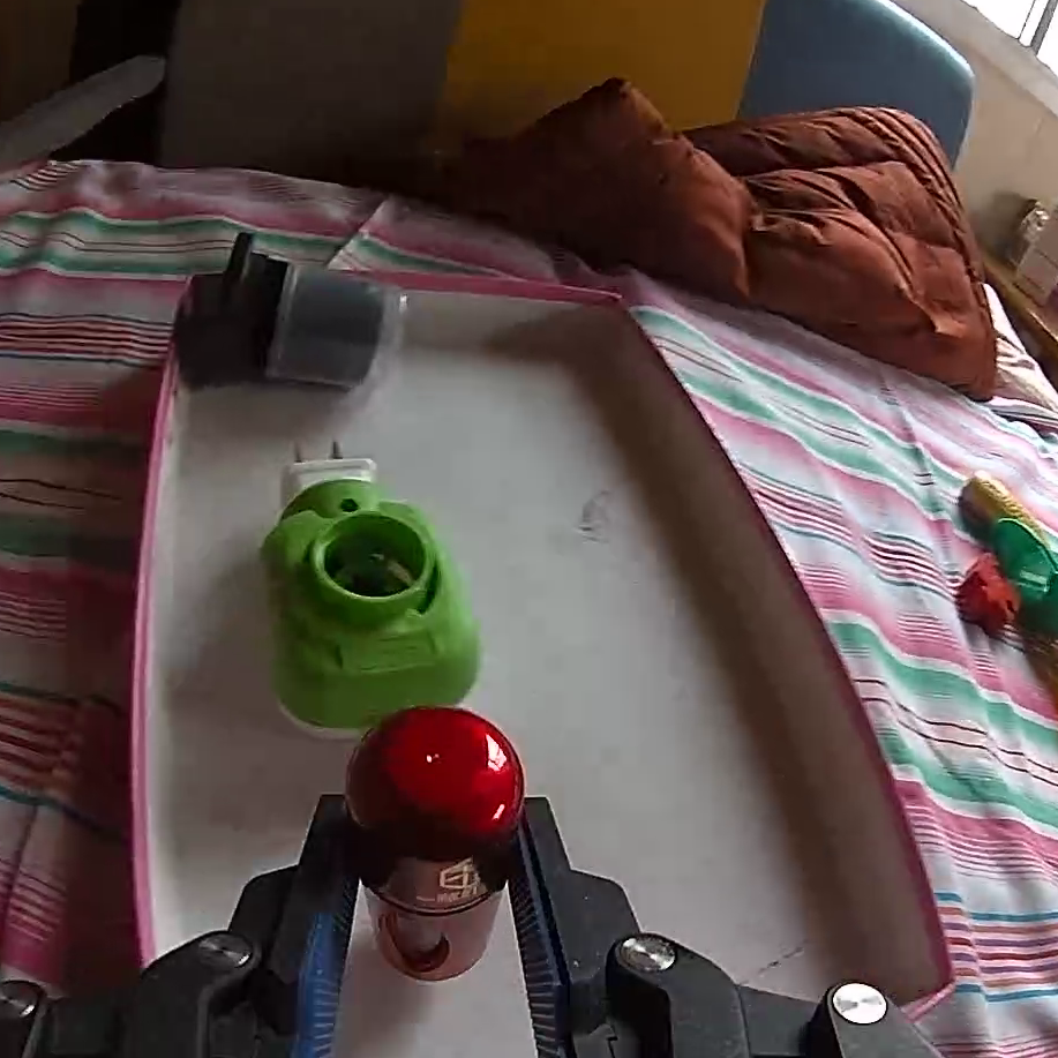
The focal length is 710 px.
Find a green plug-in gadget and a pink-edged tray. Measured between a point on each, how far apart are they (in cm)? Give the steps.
Green plug-in gadget: at (367, 601), depth ≈ 15.4 cm
Pink-edged tray: at (662, 675), depth ≈ 20.9 cm
Difference across the image ≈ 8.7 cm
Depth difference = 20.9 − 15.4 = 5.5 cm
Distance = √(difference across the image² + depth difference²) = √(8.7² + 5.5²) = 10.3 cm
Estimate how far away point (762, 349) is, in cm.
36.6
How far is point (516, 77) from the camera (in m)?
0.694
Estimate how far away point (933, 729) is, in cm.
22.5
